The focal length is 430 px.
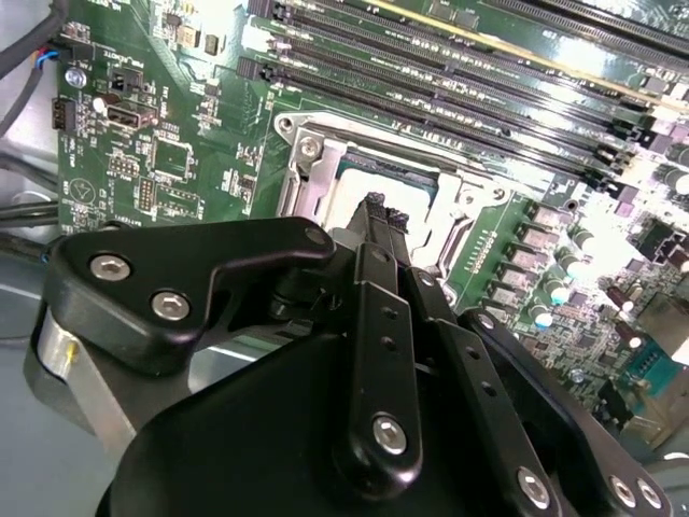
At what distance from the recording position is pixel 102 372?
0.222 ft

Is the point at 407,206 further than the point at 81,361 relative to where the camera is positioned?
Yes

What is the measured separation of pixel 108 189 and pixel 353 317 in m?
0.159

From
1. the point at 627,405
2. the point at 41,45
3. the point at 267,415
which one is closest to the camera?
the point at 267,415

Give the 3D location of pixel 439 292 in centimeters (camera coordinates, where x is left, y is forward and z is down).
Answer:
(-2.8, 12.3, 1.0)

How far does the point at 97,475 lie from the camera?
0.504 feet

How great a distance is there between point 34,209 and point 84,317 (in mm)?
188

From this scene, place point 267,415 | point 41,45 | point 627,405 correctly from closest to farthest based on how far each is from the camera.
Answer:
1. point 267,415
2. point 41,45
3. point 627,405

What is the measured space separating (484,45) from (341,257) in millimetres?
101

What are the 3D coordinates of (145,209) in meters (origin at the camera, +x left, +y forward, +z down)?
(0.092, 0.198, -0.022)

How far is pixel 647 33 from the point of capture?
0.142 metres

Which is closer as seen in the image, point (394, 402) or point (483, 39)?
point (394, 402)

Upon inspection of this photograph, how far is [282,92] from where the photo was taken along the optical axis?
170 mm

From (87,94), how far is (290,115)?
0.086m

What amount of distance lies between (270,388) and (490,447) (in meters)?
0.037

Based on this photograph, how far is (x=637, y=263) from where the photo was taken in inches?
7.49

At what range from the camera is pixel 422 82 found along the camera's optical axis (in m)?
0.162

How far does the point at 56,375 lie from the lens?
77mm

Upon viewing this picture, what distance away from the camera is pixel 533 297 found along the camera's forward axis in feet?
0.668

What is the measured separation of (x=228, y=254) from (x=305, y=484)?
4.9 centimetres

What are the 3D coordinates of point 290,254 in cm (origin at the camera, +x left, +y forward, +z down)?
(1.2, 10.2, 0.0)

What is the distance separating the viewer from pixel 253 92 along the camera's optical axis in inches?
6.74

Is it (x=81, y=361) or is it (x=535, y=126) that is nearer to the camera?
(x=81, y=361)
